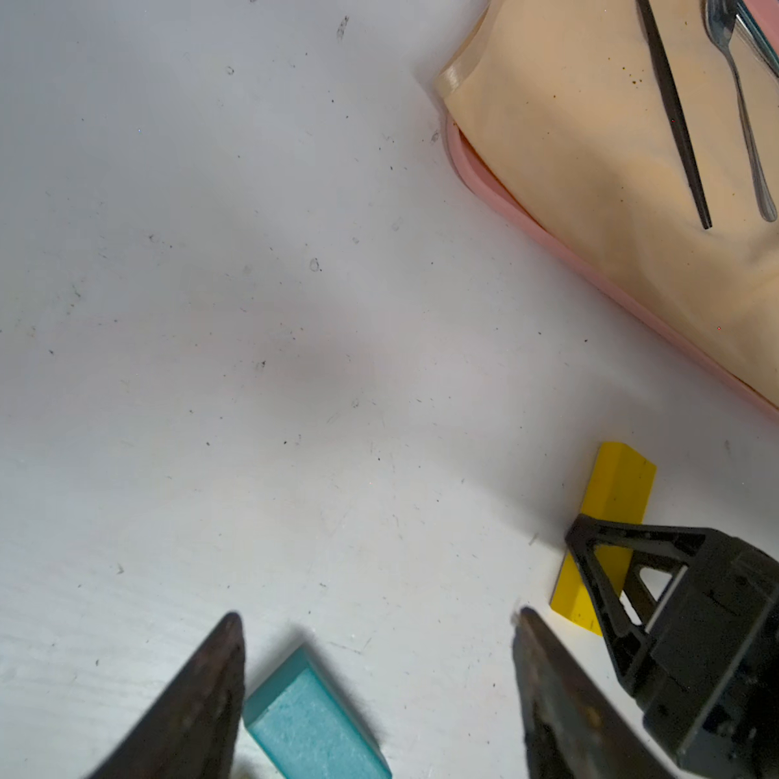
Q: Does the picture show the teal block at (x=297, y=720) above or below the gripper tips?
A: Below.
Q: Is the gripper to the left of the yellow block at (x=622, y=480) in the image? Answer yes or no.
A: Yes.
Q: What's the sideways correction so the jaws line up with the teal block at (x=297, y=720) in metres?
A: 0.030 m left.
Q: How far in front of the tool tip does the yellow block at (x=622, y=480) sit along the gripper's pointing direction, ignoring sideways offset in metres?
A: 0.123 m.
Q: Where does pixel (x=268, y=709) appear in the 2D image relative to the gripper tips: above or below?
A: Below.
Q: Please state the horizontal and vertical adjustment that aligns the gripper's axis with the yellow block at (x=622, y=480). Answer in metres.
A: 0.132 m right, 0.061 m down.
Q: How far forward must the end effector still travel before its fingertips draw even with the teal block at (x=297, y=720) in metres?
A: 0.032 m.
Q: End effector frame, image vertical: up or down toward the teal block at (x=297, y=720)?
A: Down.
